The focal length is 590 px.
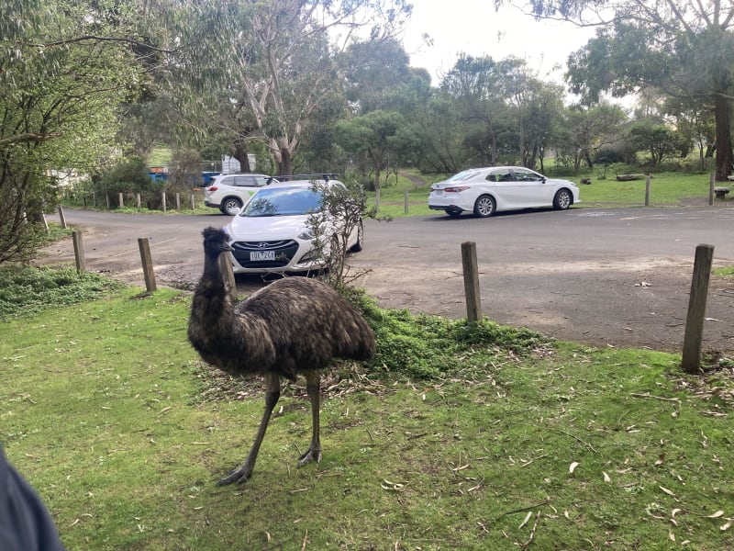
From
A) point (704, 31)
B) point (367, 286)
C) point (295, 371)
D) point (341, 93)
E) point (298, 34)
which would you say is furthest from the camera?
point (341, 93)

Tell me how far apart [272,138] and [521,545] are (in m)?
27.0

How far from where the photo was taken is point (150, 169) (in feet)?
113

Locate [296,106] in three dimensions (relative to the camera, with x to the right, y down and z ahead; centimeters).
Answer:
(-376, -908, 3141)

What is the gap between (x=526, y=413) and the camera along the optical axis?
4.51 m

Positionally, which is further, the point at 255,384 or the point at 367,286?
the point at 367,286

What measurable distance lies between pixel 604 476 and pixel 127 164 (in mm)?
31817

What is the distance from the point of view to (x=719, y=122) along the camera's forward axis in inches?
988

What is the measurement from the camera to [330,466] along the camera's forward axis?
4.05m

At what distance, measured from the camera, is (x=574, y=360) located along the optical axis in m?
5.38

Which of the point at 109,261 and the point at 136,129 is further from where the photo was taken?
the point at 136,129

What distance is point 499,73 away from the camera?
34062mm

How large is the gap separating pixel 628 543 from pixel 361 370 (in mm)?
2992

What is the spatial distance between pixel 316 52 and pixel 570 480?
32.4m

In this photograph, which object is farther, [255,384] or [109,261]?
[109,261]

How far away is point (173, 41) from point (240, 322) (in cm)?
999

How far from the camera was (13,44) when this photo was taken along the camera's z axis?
7590 mm

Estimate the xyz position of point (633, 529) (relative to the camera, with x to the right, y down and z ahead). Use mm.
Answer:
(1430, 1361, 3143)

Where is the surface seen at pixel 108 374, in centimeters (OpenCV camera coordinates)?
(-276, 105, 625)

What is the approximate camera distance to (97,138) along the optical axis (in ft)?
41.1

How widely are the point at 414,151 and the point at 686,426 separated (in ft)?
108

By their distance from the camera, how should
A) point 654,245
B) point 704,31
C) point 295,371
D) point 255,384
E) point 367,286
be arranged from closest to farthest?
point 295,371, point 255,384, point 367,286, point 654,245, point 704,31

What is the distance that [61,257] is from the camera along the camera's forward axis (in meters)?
14.8
